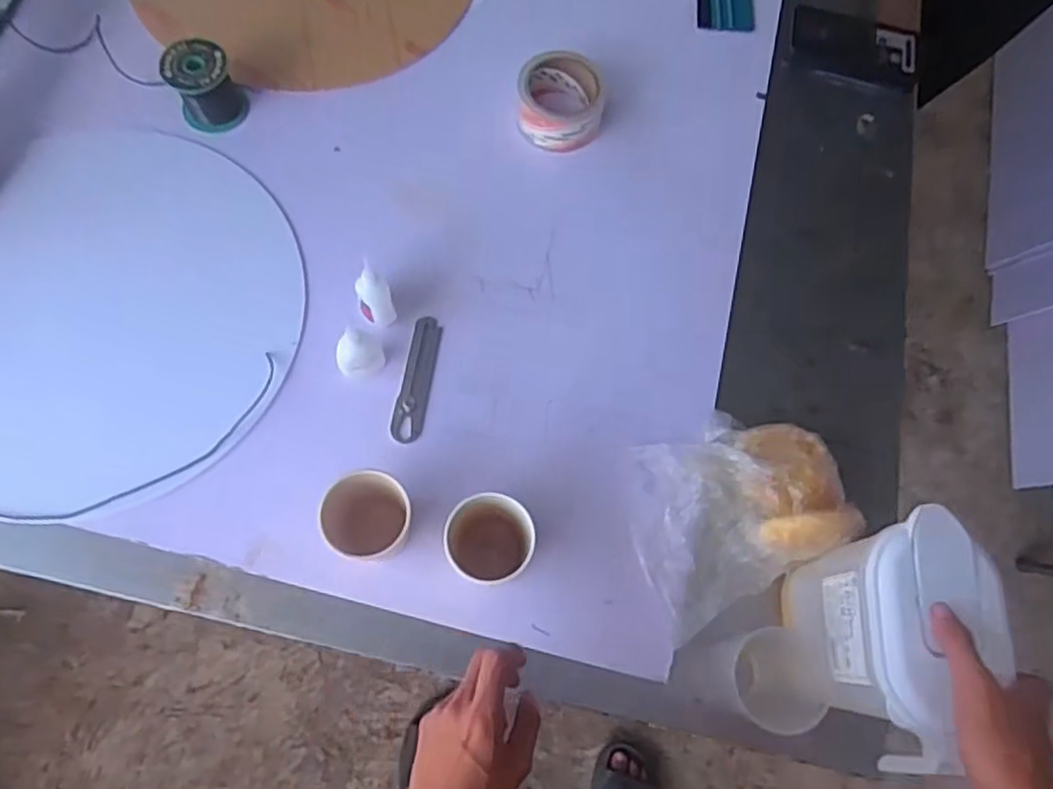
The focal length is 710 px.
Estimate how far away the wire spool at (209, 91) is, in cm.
74.7
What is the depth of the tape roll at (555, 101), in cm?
79.4
